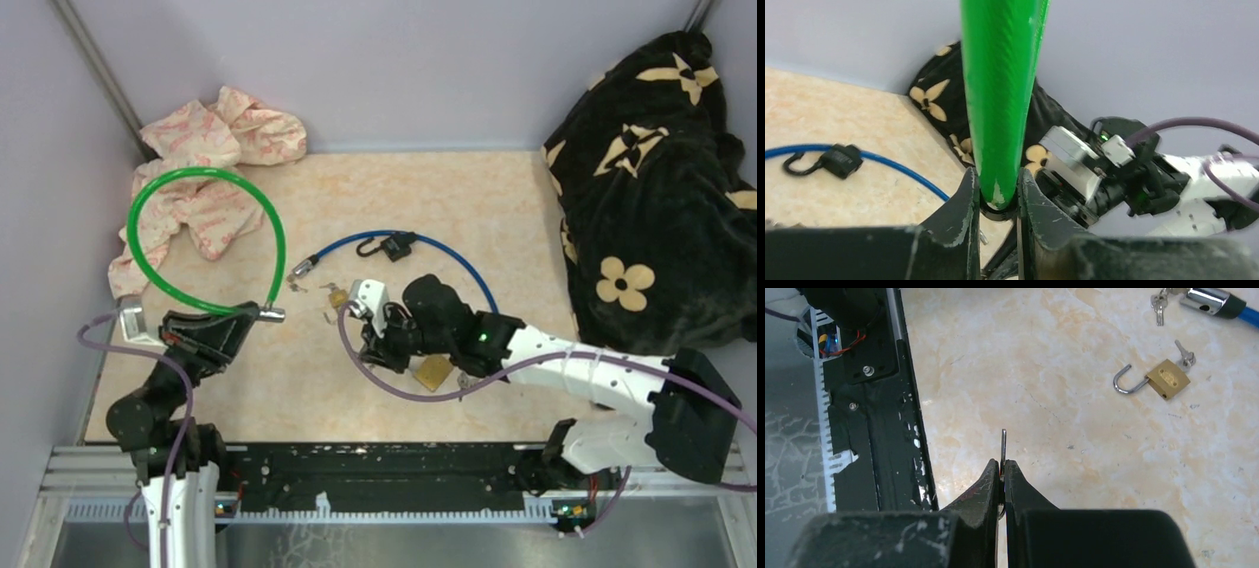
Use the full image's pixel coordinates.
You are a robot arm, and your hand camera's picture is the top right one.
So how far away from us is the point at (1154, 61) in this picture (cm)?
=> Around 83.5 centimetres.
I'm trying to figure out how much farther back the point at (879, 205) is than the point at (813, 214). Any idea (cm)?
=> Around 9.9 centimetres.
What distance is the point at (809, 126) from the camera at (cm)?
=> Around 53.0 centimetres.
